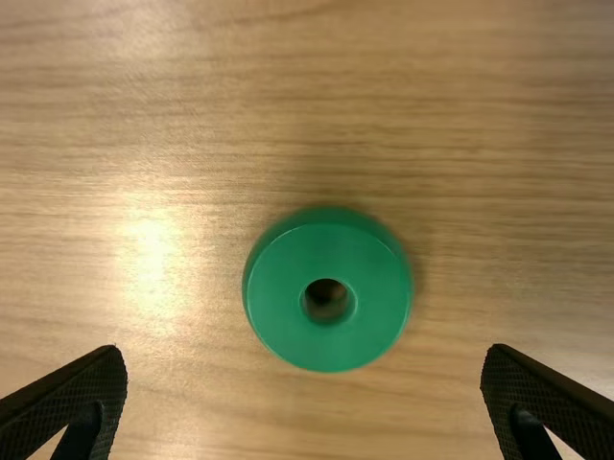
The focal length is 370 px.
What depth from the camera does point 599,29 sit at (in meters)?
0.114

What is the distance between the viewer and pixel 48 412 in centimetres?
6.8

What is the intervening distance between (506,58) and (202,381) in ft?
0.536

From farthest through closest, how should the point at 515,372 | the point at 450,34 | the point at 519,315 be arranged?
the point at 519,315
the point at 450,34
the point at 515,372

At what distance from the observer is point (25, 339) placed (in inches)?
6.19

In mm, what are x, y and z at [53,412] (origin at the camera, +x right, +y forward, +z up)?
(-47, 70, -34)

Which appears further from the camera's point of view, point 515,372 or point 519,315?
point 519,315

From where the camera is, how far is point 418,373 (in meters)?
0.147

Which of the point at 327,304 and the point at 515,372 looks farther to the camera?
the point at 327,304

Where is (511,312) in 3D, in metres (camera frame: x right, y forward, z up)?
(0.079, 0.138, -0.030)

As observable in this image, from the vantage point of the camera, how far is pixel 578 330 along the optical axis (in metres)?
0.137

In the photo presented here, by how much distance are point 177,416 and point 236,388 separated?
31 millimetres

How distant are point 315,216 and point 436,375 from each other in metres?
0.082

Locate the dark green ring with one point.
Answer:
(326, 347)

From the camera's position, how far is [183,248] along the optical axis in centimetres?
14.1

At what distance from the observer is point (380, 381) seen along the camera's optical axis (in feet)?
0.488

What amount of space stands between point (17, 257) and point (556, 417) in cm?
18.1

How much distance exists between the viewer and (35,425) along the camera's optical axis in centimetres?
6.6
